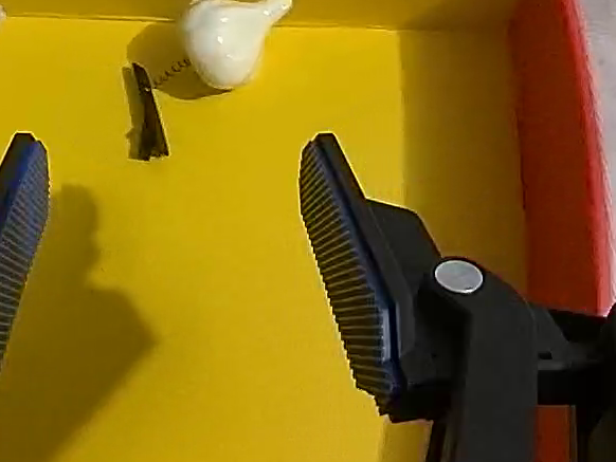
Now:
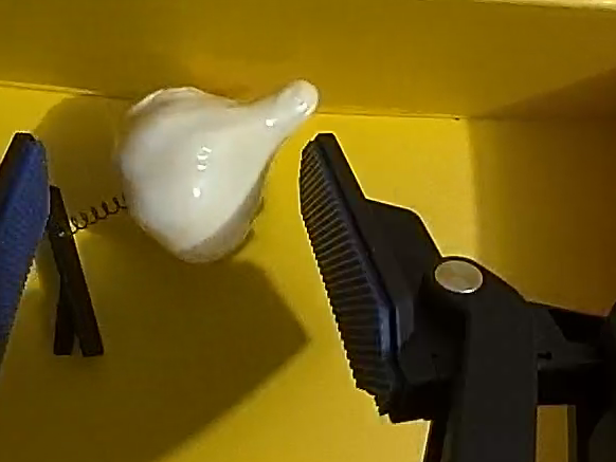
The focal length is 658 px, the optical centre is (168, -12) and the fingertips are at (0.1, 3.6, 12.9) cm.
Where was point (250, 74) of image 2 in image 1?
out of view
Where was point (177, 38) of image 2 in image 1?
out of view
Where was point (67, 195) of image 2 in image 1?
[147, 67]
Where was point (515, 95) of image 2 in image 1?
[420, 6]
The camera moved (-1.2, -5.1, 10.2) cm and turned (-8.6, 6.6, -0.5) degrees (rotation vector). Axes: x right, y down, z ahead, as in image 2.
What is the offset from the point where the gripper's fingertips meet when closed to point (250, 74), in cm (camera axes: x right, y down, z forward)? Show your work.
Same point in image 1: out of view, so can't triangulate
Estimated depth ≈ 13.2 cm
Right of the camera = (x - centre x) · depth / focal length = (250 - 168) · 13.2 / 658 = 1.6 cm
Down from the camera = (y - centre y) · depth / focal length = (74 - (-12)) · 13.2 / 658 = 1.7 cm
Offset = (right, down, depth) - fingertips = (1.6, 1.7, 13.2) - (0.1, 3.6, 12.9) = (1.5, -1.9, 0.3) cm
Would the fingertips close on that exact spot? maybe
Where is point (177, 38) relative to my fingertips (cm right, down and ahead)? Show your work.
Same point in image 1: out of view, so can't triangulate
Estimated depth ≈ 12.3 cm
Right of the camera = (x - centre x) · depth / focal length = (177 - 168) · 12.3 / 658 = 0.2 cm
Down from the camera = (y - centre y) · depth / focal length = (38 - (-12)) · 12.3 / 658 = 0.9 cm
Offset = (right, down, depth) - fingertips = (0.2, 0.9, 12.3) - (0.1, 3.6, 12.9) = (0.1, -2.7, -0.6) cm
Would the fingertips close on that exact spot? no
